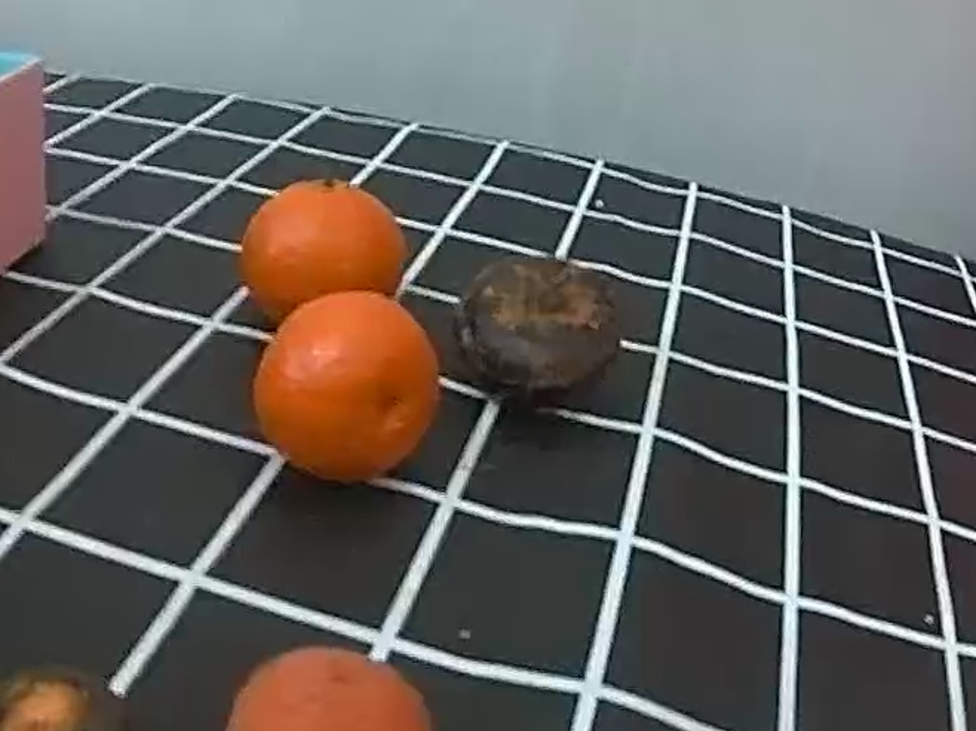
(1) Does a 1 inch opening suffice to grasp the dark fruit at (539, 319) across its width? (yes/no)
Solution: no
